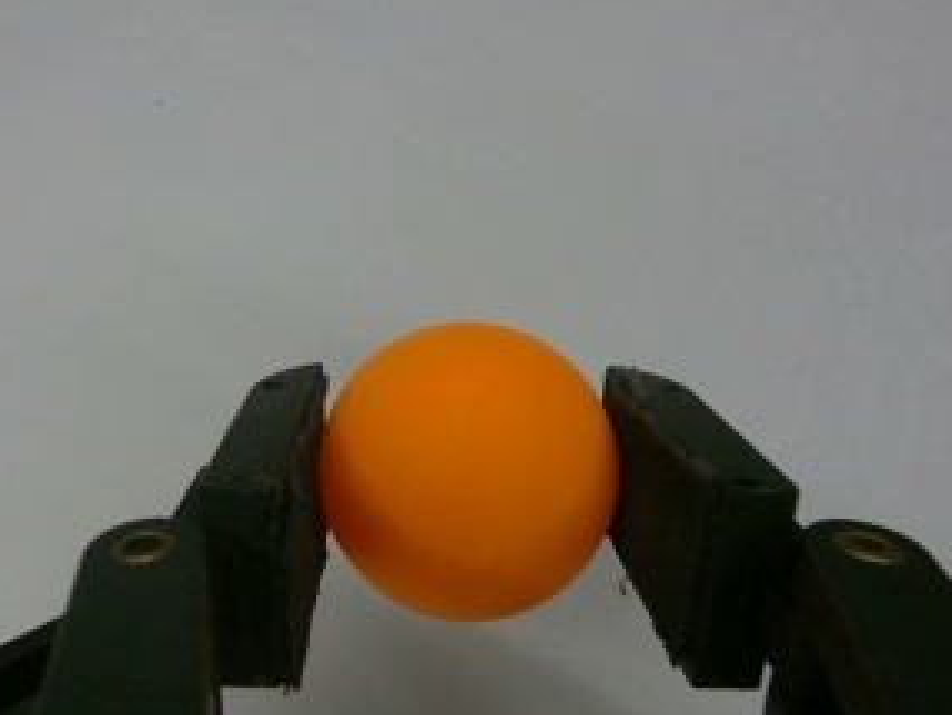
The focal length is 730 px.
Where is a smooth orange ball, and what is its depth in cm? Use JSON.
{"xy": [467, 463], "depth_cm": 7.7}
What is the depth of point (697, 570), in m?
0.07
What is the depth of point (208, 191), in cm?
20.4
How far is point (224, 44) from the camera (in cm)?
23.5
